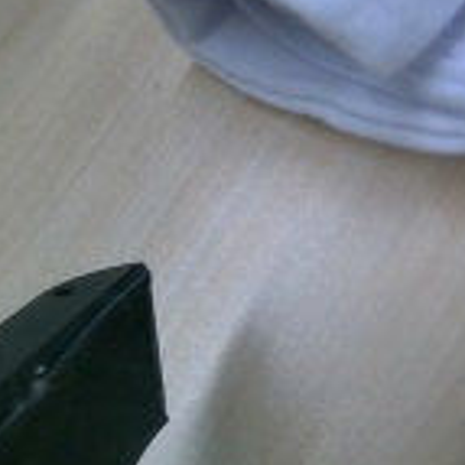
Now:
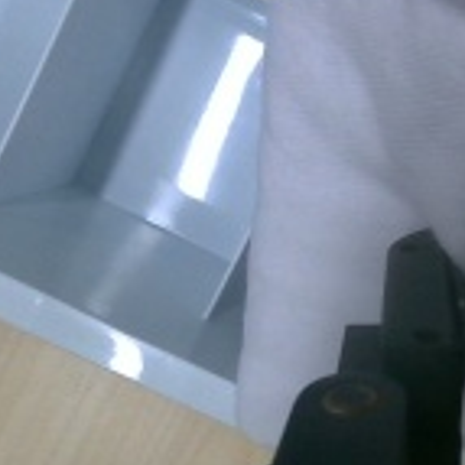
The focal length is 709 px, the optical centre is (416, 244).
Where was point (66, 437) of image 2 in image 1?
out of view
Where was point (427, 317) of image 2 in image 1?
on the gripper
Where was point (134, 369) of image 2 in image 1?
out of view
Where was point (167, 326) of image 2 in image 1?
out of view
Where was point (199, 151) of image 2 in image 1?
out of view
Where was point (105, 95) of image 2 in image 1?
out of view
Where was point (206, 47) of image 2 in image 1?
out of view
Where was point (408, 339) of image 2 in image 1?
on the gripper
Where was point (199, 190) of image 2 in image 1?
out of view
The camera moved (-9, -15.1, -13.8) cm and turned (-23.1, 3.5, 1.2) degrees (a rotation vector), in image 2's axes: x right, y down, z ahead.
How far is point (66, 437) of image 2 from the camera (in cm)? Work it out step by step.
Match in image 1: out of view, so can't triangulate
Estimated depth ≈ 22.9 cm
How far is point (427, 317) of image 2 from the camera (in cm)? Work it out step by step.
Match in image 1: it moves with the camera, so can't triangulate
Estimated depth ≈ 8.4 cm
